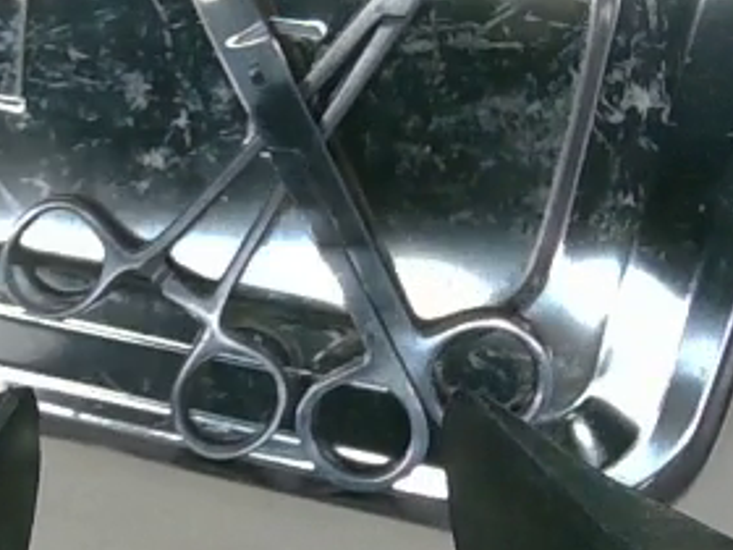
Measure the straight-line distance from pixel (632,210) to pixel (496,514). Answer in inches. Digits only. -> 3.8
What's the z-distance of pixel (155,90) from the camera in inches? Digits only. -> 7.9
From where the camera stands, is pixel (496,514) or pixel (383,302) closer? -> pixel (496,514)
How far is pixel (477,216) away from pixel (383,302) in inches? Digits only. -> 1.0
